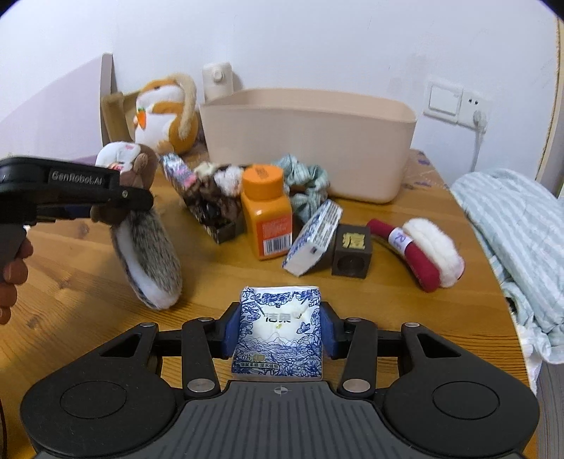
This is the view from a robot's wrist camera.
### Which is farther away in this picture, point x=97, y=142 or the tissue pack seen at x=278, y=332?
point x=97, y=142

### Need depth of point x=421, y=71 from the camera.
404 millimeters

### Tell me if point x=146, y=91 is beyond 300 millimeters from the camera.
yes

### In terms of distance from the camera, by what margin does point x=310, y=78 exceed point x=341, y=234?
245 millimeters

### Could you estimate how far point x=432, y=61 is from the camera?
380 millimeters

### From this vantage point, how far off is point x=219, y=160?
356 millimeters

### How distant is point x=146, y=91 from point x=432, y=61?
590 millimeters

